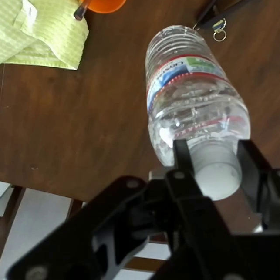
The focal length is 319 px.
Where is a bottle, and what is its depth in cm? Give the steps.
Pixel: (192, 84)
Edges: (150, 141), (234, 88)
Size in pixels = √((234 - 150)² + (141 - 88)²) = 99 px
True size ≈ 6.2 cm
Distance = focal length · true size / size in pixels = 319 · 6.2 / 99 = 20.0 cm
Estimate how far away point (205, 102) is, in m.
0.189
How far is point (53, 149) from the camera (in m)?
0.727
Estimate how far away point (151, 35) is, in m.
0.577
